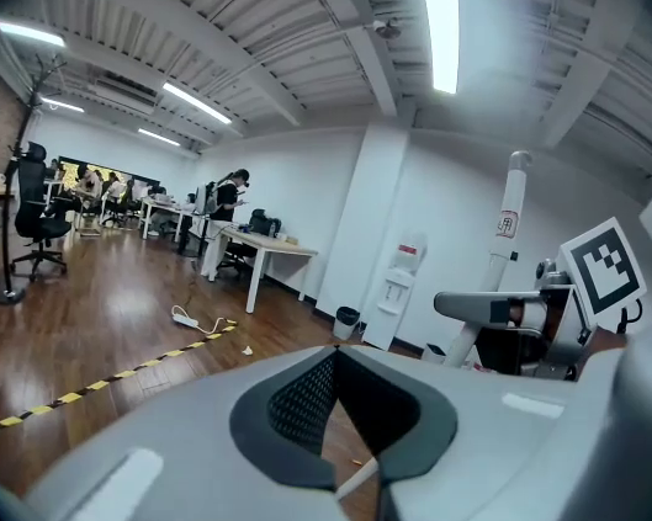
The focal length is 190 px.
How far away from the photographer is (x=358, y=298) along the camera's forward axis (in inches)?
79.65

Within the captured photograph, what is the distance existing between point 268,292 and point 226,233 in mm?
991

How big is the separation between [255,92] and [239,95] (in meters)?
0.390

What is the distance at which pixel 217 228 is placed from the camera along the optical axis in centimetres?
224.0

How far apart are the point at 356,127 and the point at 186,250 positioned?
3.699m

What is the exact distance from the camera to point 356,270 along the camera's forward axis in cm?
204.5

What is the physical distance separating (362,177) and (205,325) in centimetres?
220.8

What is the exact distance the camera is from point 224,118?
233.4 cm

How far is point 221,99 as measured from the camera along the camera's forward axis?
257.4cm

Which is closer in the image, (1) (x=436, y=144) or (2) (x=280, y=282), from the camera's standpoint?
(1) (x=436, y=144)

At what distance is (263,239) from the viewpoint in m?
2.130

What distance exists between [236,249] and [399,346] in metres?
2.754

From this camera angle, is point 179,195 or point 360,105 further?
point 179,195

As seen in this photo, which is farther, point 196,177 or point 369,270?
point 196,177

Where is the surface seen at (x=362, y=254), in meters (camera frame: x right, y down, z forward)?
(0.406, -0.068, 2.016)

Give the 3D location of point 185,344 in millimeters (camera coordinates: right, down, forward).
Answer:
(-996, 597, 1085)

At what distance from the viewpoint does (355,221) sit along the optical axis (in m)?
2.076

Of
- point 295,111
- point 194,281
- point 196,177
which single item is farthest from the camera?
point 196,177

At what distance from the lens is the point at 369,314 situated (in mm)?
2180

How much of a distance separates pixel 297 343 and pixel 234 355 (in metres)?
0.576

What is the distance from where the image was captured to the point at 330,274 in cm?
220.3

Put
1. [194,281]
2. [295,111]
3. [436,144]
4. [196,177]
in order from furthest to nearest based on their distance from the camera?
[196,177] → [295,111] → [194,281] → [436,144]

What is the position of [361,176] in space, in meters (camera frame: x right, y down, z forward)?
(0.417, -0.989, 2.050)
